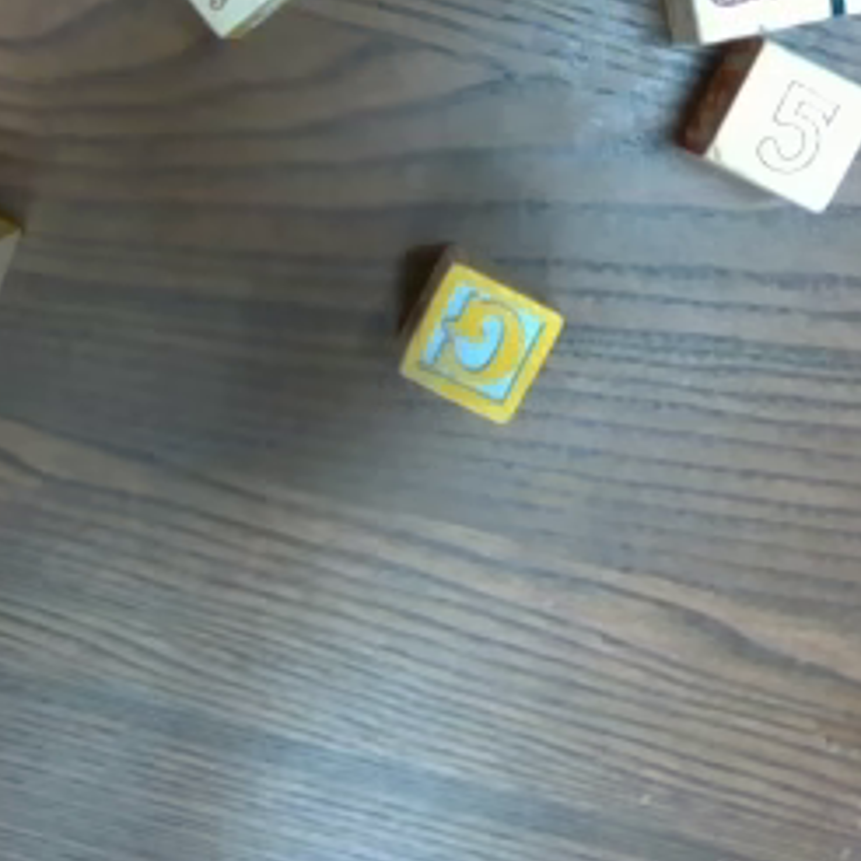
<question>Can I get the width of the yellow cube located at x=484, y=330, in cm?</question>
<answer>My estimate is 3.1 cm.</answer>
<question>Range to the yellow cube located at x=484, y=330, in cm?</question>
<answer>That's 26.5 cm.</answer>
